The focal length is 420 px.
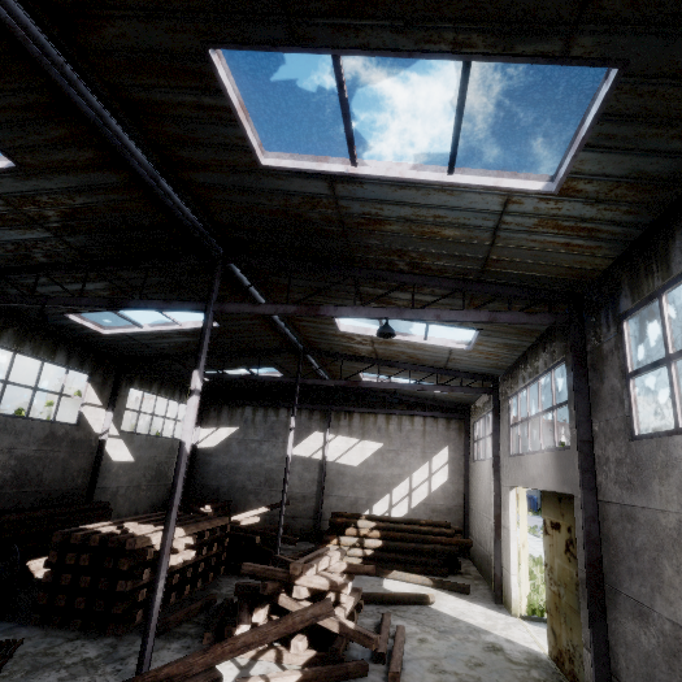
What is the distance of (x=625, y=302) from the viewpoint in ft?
21.7

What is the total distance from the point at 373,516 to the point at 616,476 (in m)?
14.1

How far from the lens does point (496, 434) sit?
603 inches

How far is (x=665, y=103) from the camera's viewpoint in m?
4.23

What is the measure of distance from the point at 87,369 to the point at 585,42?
18267 mm

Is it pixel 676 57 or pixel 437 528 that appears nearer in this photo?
pixel 676 57

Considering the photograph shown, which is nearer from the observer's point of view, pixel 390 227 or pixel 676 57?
pixel 676 57

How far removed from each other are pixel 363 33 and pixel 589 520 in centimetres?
815

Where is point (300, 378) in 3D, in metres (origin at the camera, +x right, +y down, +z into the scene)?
(-1.62, 1.56, 17.12)

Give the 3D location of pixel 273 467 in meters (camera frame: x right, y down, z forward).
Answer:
(-3.84, 7.27, 24.05)

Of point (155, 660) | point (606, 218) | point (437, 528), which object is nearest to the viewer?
point (606, 218)

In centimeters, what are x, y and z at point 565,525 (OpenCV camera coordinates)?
(514, 422, 915)

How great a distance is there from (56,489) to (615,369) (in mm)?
18031

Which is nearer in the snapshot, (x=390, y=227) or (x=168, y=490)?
(x=390, y=227)

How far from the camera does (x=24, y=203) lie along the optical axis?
27.3 feet

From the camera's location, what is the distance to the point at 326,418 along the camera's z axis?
80.1 ft

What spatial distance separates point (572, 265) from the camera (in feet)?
24.6

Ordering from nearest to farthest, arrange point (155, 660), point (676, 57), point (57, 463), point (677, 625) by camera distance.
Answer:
point (676, 57) → point (677, 625) → point (155, 660) → point (57, 463)

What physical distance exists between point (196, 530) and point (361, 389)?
13.1 metres

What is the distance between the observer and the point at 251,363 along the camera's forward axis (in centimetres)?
1986

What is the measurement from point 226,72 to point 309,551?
757 inches

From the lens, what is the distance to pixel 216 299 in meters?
9.77

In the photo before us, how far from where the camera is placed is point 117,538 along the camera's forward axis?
33.9 feet
